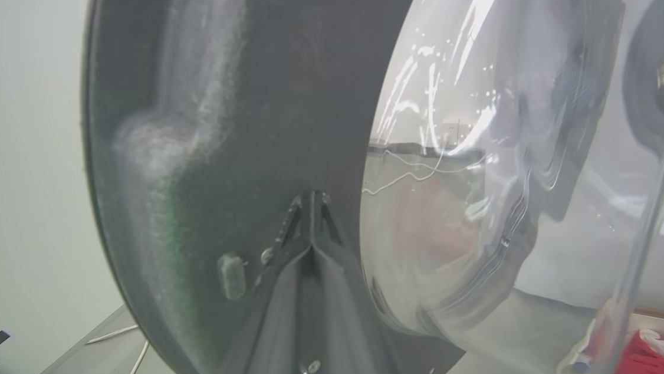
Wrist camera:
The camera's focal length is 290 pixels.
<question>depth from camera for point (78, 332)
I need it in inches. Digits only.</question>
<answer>25.7</answer>
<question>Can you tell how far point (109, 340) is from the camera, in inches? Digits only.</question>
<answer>28.3</answer>
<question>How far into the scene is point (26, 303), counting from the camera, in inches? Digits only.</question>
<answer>20.4</answer>
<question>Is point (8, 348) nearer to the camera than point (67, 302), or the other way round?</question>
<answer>point (8, 348)</answer>
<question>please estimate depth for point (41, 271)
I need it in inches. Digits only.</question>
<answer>21.2</answer>
